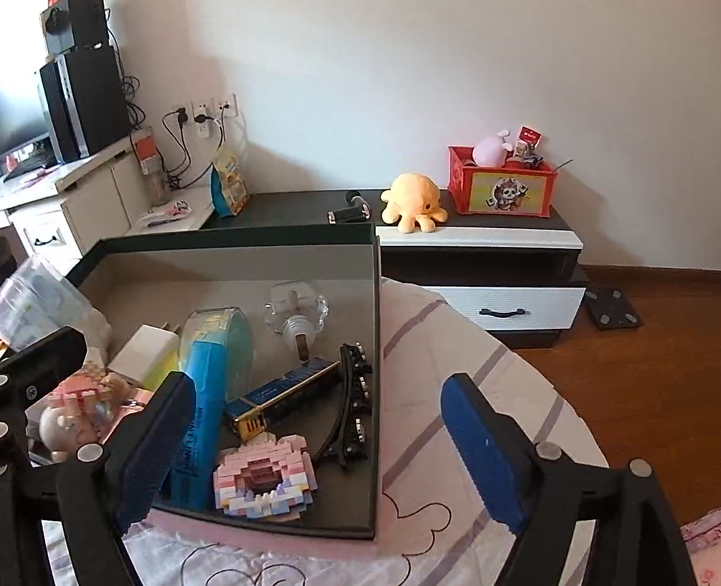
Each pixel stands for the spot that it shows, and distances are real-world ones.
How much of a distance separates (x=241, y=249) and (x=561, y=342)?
4.098 ft

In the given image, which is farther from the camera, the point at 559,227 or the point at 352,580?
the point at 559,227

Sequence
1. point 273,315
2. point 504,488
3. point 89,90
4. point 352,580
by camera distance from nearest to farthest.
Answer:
1. point 504,488
2. point 352,580
3. point 273,315
4. point 89,90

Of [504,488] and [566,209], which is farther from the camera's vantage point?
[566,209]

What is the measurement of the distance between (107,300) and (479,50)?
1.229 metres

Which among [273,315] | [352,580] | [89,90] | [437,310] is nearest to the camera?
[352,580]

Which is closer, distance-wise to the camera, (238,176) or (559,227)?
(559,227)

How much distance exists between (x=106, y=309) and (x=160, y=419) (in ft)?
0.946

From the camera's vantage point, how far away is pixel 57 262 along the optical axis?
33.72 inches

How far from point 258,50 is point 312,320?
1.122 meters

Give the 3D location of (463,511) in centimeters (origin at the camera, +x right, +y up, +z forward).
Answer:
(5.8, -11.5, 16.5)

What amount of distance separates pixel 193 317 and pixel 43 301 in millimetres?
102

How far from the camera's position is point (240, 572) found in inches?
5.43

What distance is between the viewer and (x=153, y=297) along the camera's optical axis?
0.309 meters

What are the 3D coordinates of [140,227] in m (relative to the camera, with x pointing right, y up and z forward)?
(-0.729, 0.217, 1.051)

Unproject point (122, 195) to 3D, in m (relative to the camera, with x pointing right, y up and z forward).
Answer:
(-0.787, 0.326, 1.003)

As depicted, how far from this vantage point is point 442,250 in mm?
985

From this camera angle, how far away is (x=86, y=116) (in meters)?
0.804

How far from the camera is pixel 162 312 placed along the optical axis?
11.53 inches

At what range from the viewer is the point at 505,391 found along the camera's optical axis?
0.736 feet

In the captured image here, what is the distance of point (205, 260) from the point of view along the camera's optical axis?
314mm

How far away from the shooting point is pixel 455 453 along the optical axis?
0.193 metres

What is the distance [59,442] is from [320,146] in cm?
120.0
